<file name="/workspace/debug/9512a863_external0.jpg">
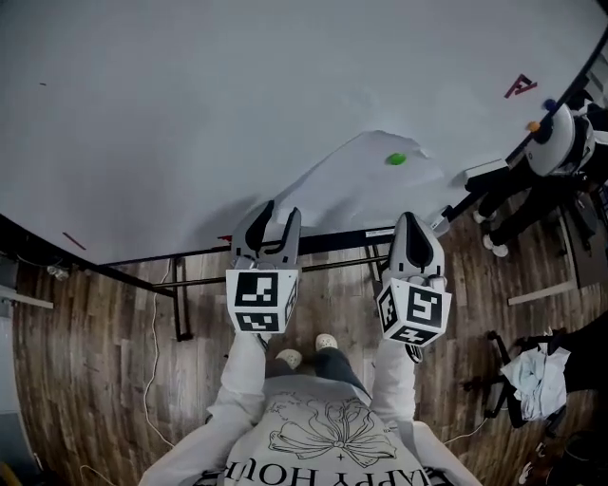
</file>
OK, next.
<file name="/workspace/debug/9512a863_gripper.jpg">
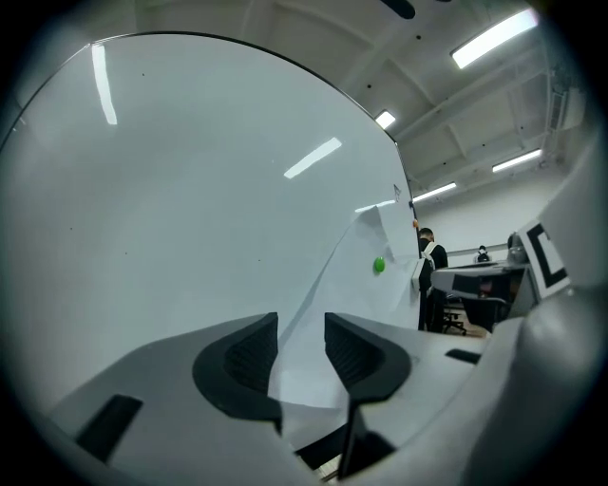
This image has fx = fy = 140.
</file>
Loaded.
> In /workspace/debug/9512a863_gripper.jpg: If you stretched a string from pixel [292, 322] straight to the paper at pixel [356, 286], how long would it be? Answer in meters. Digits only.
0.118
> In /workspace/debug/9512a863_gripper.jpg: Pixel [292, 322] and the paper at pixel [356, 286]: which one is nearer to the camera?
pixel [292, 322]
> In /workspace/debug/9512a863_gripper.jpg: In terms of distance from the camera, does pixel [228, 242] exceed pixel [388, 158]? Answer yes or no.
no
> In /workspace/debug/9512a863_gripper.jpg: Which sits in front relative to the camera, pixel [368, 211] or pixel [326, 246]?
pixel [326, 246]
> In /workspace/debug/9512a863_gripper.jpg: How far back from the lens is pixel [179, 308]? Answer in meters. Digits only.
0.096
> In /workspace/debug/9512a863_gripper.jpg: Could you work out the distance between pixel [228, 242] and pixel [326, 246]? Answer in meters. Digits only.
0.121
